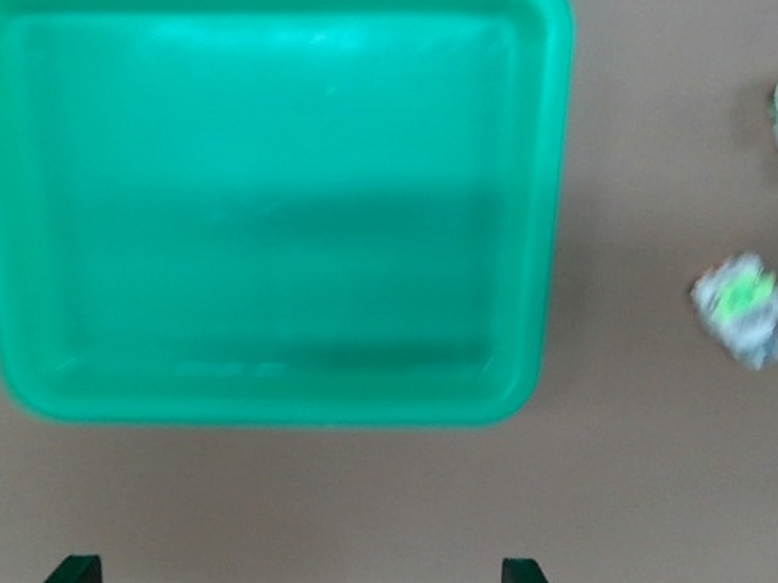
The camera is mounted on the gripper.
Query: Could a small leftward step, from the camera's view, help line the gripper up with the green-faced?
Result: no
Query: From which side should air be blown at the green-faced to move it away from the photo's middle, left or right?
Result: left
